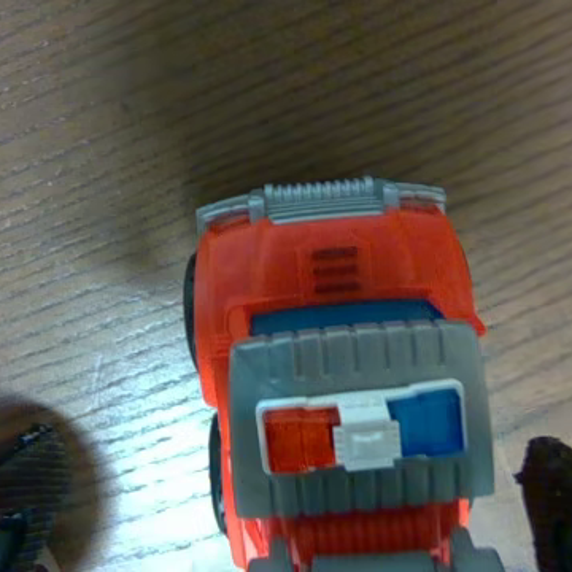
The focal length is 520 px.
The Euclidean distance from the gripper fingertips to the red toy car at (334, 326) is 0.034 meters.
